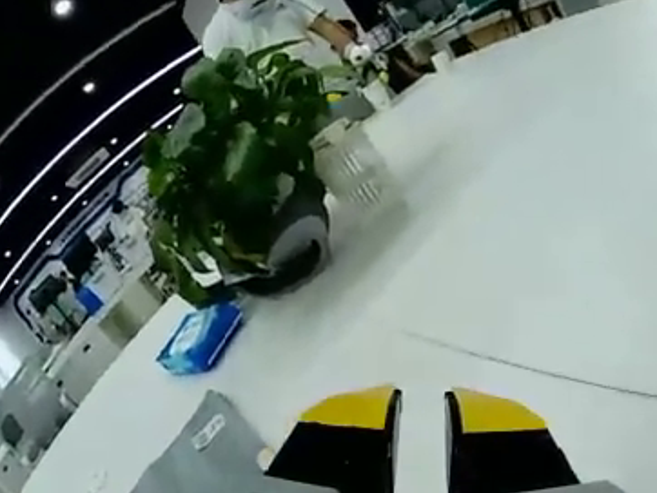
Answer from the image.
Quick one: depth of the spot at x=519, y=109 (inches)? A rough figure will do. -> 20 inches.
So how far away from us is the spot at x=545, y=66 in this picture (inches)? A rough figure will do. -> 24 inches.
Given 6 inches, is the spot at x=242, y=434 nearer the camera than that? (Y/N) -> N.
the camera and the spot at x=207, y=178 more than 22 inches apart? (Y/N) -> N.
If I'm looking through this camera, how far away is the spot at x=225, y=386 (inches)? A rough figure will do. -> 17 inches.
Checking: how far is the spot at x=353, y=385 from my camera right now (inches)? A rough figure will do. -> 12 inches.
